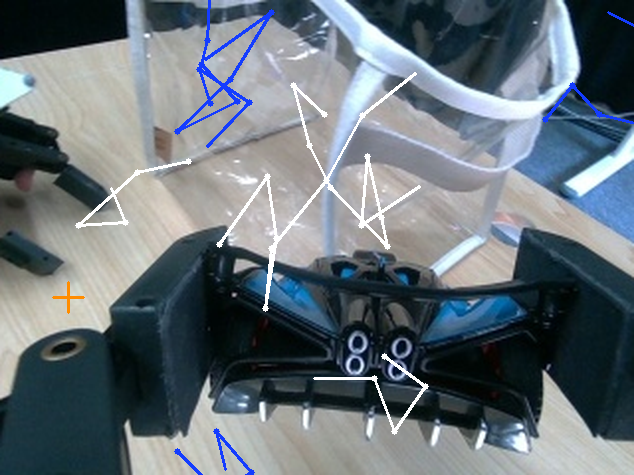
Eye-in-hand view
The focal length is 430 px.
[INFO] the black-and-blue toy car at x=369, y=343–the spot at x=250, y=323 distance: 2.7 cm
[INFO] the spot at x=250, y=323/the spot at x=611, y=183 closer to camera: the spot at x=250, y=323
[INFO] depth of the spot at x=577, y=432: 26.5 cm
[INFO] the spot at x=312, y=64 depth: 46.1 cm
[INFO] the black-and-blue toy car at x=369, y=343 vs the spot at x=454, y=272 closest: the black-and-blue toy car at x=369, y=343
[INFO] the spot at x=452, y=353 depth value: 8.5 cm
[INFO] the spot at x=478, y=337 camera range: 8.4 cm
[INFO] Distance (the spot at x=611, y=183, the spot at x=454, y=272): 143.9 cm
